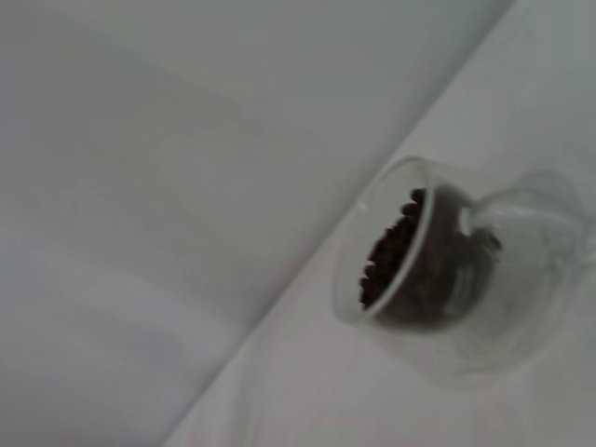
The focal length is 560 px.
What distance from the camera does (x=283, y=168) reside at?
553mm

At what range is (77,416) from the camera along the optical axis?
838mm

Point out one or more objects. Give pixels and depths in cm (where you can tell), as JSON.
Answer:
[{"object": "coffee beans", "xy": [391, 250], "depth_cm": 28.0}, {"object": "glass", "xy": [438, 270]}]

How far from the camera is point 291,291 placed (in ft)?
2.06

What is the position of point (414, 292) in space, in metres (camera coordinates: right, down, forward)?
(0.047, 0.029, 0.240)

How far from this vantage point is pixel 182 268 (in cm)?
64.4

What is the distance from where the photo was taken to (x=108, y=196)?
58.2 centimetres

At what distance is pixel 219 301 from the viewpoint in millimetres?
676

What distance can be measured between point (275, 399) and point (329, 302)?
0.361ft

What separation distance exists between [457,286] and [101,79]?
0.39 m

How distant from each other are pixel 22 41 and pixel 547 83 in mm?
414

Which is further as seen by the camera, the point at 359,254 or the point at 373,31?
the point at 373,31

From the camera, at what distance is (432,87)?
49.7 centimetres

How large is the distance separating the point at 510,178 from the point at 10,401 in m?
0.78

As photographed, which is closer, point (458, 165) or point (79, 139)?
point (458, 165)

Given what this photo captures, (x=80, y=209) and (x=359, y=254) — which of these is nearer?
(x=359, y=254)

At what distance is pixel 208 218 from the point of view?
59.6 cm

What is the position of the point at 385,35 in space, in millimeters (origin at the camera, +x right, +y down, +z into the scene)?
(67, -157, 470)
